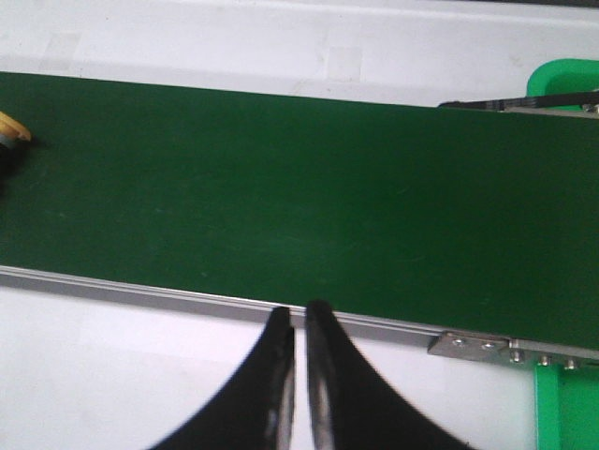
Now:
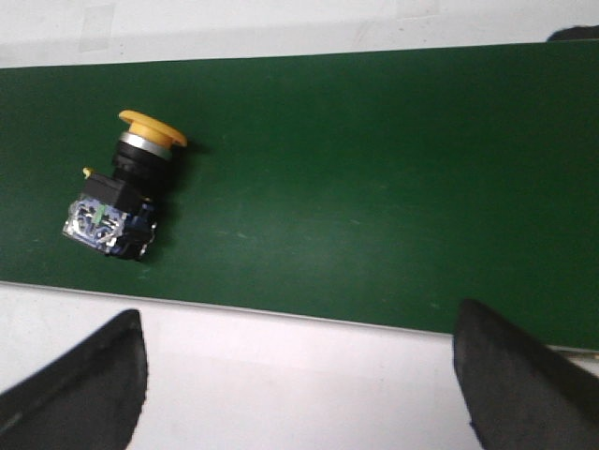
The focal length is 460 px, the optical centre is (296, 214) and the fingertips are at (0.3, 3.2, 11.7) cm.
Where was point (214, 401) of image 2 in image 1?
[128, 390]
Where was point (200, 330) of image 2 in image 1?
[121, 325]
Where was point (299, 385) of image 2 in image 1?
[211, 376]
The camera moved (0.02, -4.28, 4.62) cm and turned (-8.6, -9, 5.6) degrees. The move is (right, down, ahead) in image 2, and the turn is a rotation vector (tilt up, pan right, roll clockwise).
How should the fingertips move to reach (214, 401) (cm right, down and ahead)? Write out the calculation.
In image 1: (128, 390)
Lens distortion: small
Without the rotation = (128, 390) rotated by (8.6, 9, -5.6) degrees = (225, 320)
Disparity in y = 320 − 401 = -81 px
Pixels from centre = 320 − 214 = 106 px
Depth = (focal length × move down − pixels from centre × move ahead) / disparity = (460 × (-4.28) − 106 × 4.62) / (-81) = (-1968.8 − 489.72) / (-81) = -2458.52 / (-81) = 30.4 cm
Right of the camera = (x − centre x) × depth / focal length = (214 − 296) × 30.4 / 460 = -5.4 cm
Down from the camera = (y − centre y) × depth / focal length = (401 − 214) × 30.4 / 460 = 12.4 cm
From the fingertips = (right, down, depth) − fingertips = (-5.4, 12.4, 30.4) − (0.3, 3.2, 11.7) = (-5.7, 9.2, 18.7) cm
If I closed now, would that point be between the fingertips? no
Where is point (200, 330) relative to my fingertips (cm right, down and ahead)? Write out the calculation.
In image 1: (121, 325)
Lens distortion: small
Without the rotation = (121, 325) rotated by (8.6, 9, -5.6) degrees = (210, 263)
Disparity in y = 263 − 330 = -67 px
Pixels from centre = 263 − 214 = 49 px
Depth = (focal length × move down − pixels from centre × move ahead) / disparity = (460 × (-4.28) − 49 × 4.62) / (-67) = (-1968.8 − 226.38) / (-67) = -2195.18 / (-67) = 32.8 cm
Right of the camera = (x − centre x) × depth / focal length = (200 − 296) × 32.8 / 460 = -6.8 cm
Down from the camera = (y − centre y) × depth / focal length = (330 − 214) × 32.8 / 460 = 8.3 cm
From the fingertips = (right, down, depth) − fingertips = (-6.8, 8.3, 32.8) − (0.3, 3.2, 11.7) = (-7.1, 5.1, 21.1) cm
If I closed now, would that point be between the fingertips? no
